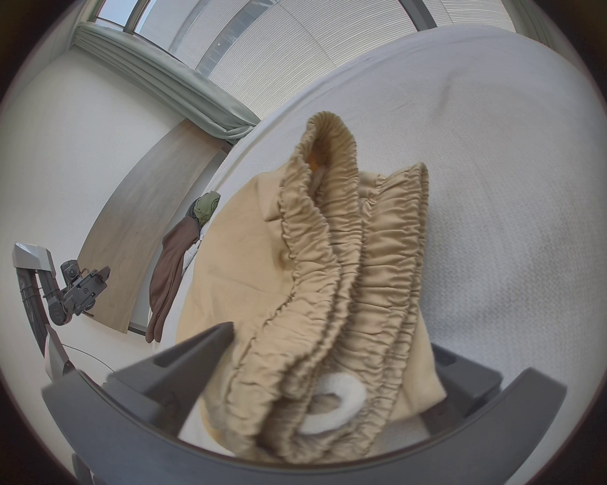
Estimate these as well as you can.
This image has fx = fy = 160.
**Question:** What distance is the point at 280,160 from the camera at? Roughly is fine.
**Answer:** 253 millimeters

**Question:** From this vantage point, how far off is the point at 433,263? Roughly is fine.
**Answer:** 63 millimeters

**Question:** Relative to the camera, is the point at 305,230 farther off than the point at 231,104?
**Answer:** No

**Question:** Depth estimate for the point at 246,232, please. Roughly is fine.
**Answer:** 153 millimeters

